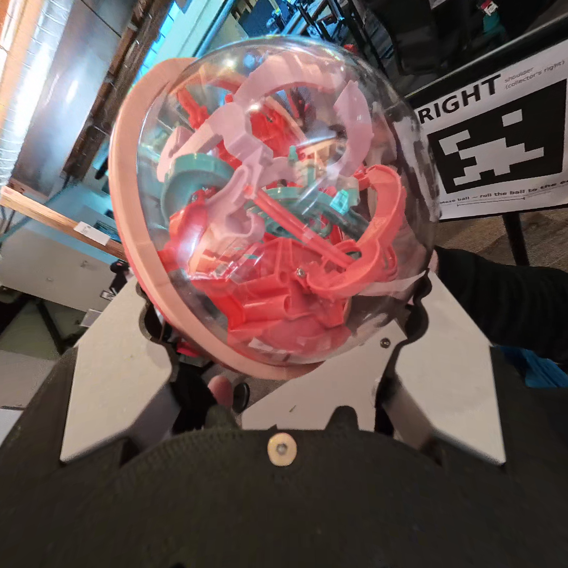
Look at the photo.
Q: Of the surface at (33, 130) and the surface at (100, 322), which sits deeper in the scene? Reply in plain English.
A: Between the surface at (33, 130) and the surface at (100, 322), the one lying at greater depth is the surface at (33, 130).
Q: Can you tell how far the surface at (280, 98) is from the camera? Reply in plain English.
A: The distance between the lens and the surface at (280, 98) is 3.6 inches.
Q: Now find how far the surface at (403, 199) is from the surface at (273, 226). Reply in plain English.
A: The surface at (273, 226) and the surface at (403, 199) sit about 2.1 inches from each other.
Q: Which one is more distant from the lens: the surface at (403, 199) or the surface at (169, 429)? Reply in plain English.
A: Depth comparison of the surface at (403, 199) and the surface at (169, 429): the farther is the surface at (403, 199).
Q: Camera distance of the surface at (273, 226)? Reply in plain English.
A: Measured from the camera, the surface at (273, 226) is 3.3 inches away.
